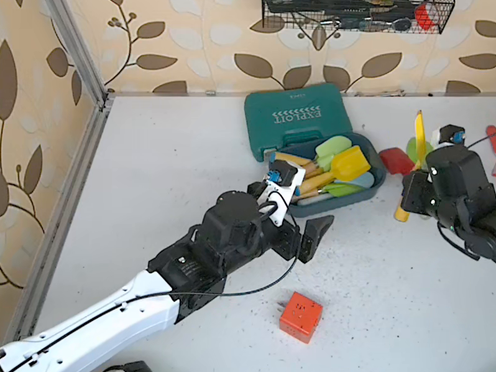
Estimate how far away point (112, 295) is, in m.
0.52
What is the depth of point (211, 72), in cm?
121.7
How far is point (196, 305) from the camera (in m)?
0.56
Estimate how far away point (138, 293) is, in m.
0.53
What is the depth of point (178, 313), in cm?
54.3
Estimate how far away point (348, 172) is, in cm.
105.1
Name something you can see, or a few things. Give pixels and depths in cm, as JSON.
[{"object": "green storage box", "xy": [286, 120], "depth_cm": 110.8}, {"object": "orange cube", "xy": [301, 318], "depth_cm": 80.8}]
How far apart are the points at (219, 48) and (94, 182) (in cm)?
44.0
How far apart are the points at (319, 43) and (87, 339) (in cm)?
85.5
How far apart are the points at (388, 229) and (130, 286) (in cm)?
60.1
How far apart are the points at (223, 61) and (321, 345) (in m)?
0.71
